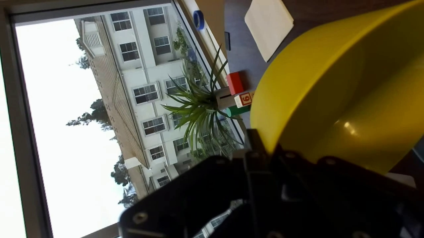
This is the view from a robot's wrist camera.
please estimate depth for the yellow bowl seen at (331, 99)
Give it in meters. Roughly 0.218 m from the viewpoint.
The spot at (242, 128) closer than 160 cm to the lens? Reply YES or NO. YES.
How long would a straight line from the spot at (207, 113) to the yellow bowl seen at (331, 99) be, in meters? Straight line: 0.825 m.
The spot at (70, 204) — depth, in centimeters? 120.3 cm, roughly.
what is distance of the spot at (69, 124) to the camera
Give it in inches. The spot at (69, 124) sits about 51.9 in away.
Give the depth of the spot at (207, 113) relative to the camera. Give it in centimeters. Approximately 103.2 cm.
